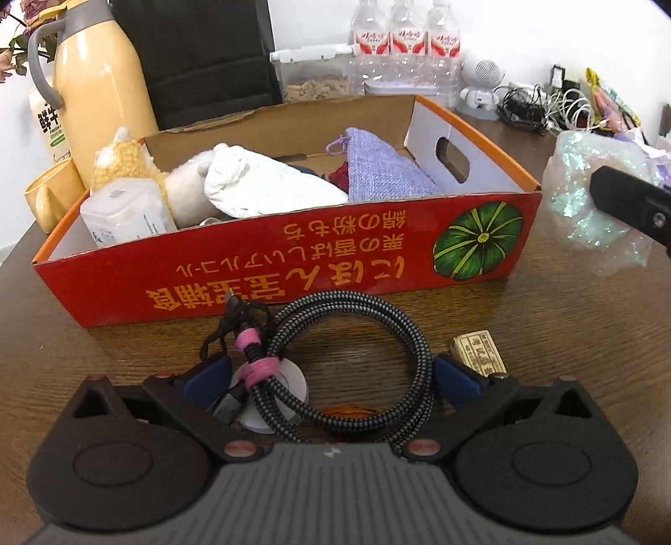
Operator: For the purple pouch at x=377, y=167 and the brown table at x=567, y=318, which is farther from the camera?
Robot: the purple pouch
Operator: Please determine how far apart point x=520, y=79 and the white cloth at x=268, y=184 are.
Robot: 0.615 metres
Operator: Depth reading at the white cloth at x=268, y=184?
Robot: 0.200 metres
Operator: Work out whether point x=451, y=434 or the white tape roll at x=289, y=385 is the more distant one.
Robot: the white tape roll at x=289, y=385
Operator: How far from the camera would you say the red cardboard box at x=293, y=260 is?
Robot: 0.161 metres
